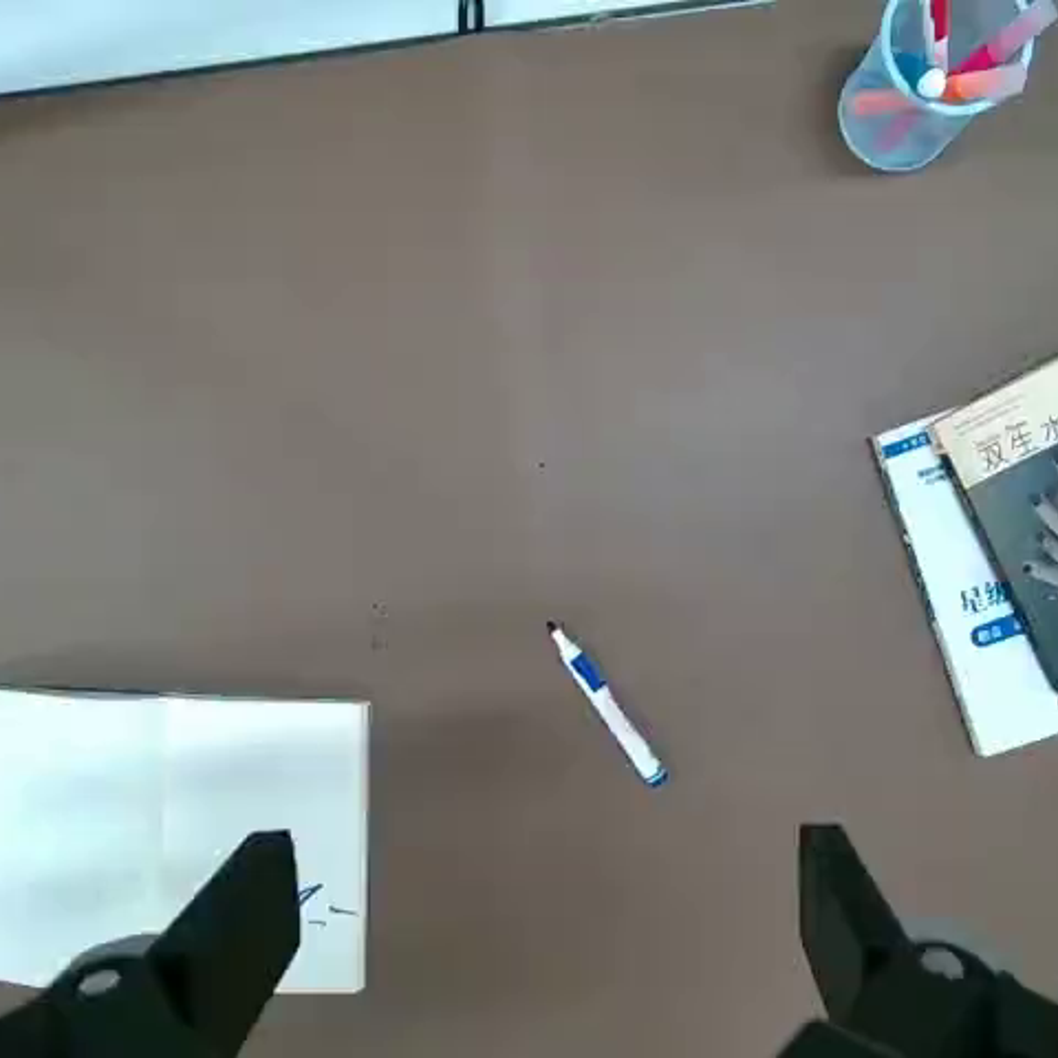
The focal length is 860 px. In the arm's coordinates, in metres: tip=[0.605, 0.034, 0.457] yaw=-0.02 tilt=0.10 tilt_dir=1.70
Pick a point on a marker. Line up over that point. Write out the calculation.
Marker: at (587, 673)
Spot straight below the gripper: (602, 598)
Error right in the picture ~ -0.011 m
Error up in the picture ~ -0.052 m
Picture right, in the arm's axes = (cos(yaw), sin(yaw)) = (cos(-0.02), sin(-0.02)) = (1.000, -0.020)
Picture up, in the arm's axes = (-sin(yaw), cos(yaw)) = (0.020, 1.000)
Move = error right * picture right + error up * picture up = -0.011 * (1.000, -0.020) + (-0.052) * (0.020, 1.000) = (-0.012, -0.052) m
New position = tip + move = (0.605, 0.034) + (-0.012, -0.052) = (0.593, -0.018) m
Distance to move = sqrt((-0.012)**2 + (-0.052)**2) = 0.053 m
Lined up before the move (within 0.02 m)? 0.053 >= 0.02, so no
